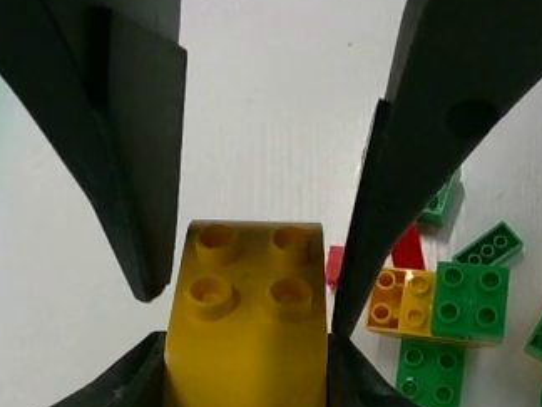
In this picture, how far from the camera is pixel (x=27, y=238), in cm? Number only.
41.7

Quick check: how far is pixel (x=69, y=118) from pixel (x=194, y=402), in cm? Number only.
5.7

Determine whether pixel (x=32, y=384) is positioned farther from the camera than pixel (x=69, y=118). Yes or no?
yes

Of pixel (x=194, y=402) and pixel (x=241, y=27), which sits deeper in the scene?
pixel (x=241, y=27)

